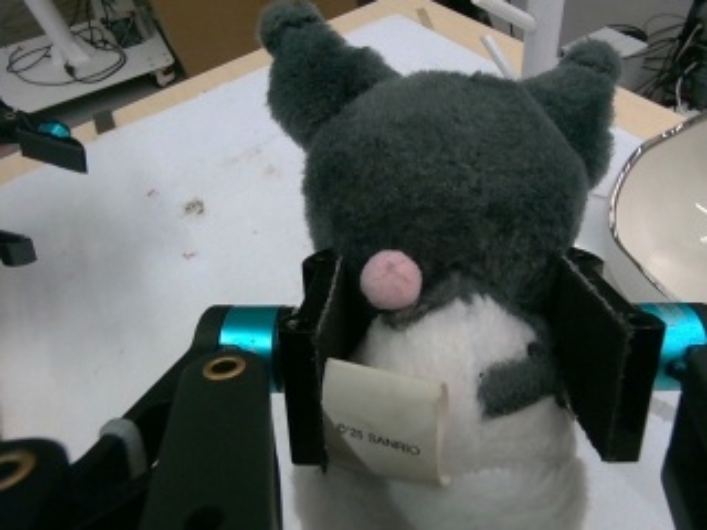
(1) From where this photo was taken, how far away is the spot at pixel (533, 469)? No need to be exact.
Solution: From where the picture was taken, the spot at pixel (533, 469) is about 3 inches away.
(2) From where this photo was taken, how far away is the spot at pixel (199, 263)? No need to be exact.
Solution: From where the picture was taken, the spot at pixel (199, 263) is about 15 inches away.
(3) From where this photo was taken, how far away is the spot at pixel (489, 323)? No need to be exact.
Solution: From where the picture was taken, the spot at pixel (489, 323) is about 3 inches away.
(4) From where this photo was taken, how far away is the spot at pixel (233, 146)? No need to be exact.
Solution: From where the picture was taken, the spot at pixel (233, 146) is about 19 inches away.
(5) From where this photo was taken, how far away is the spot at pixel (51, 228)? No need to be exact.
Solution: From where the picture was taken, the spot at pixel (51, 228) is about 17 inches away.
